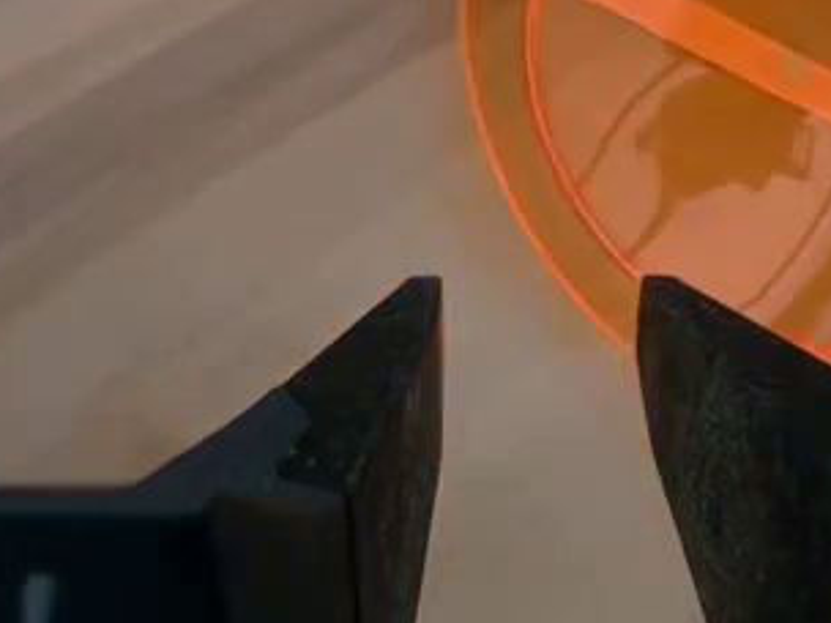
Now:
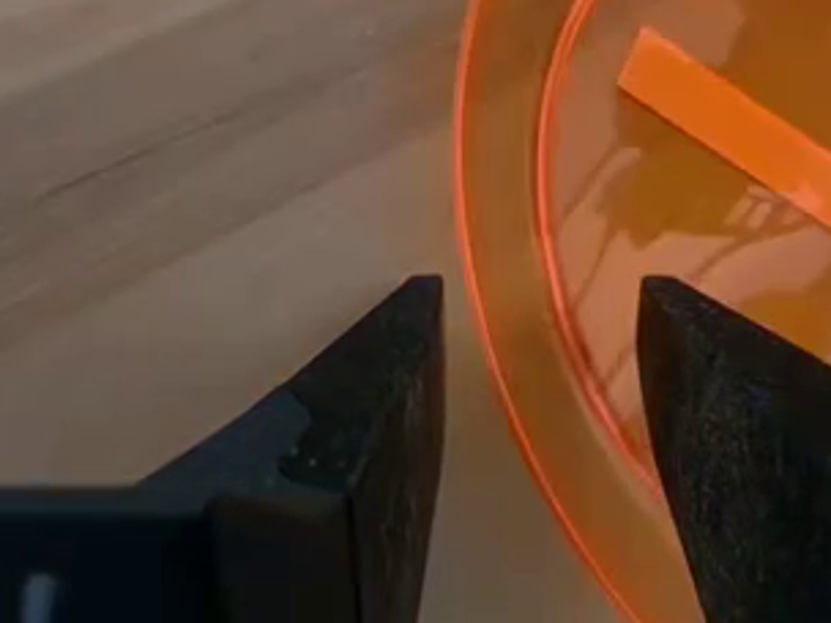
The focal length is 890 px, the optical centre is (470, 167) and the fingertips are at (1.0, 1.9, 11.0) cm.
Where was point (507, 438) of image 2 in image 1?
[547, 281]
